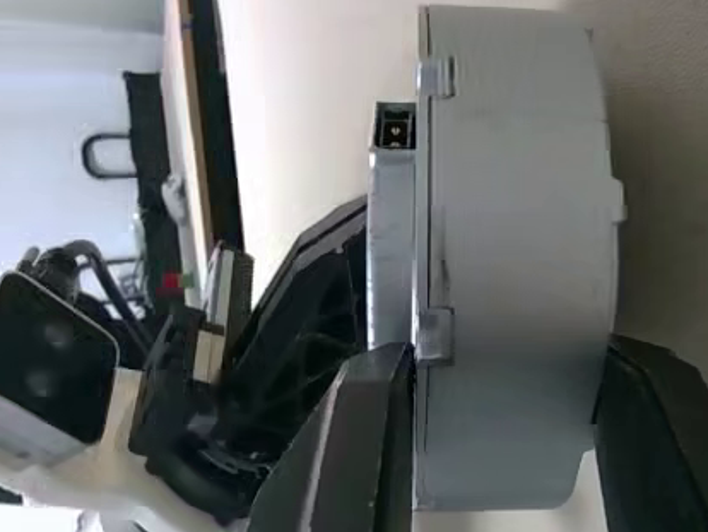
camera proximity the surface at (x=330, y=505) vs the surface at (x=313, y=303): The surface at (x=330, y=505).
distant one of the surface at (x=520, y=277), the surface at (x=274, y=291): The surface at (x=274, y=291).
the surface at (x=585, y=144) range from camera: 8 centimeters.
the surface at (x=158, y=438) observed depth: 20 centimeters.
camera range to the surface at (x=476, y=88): 9 centimeters.
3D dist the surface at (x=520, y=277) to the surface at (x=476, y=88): 3 centimeters.
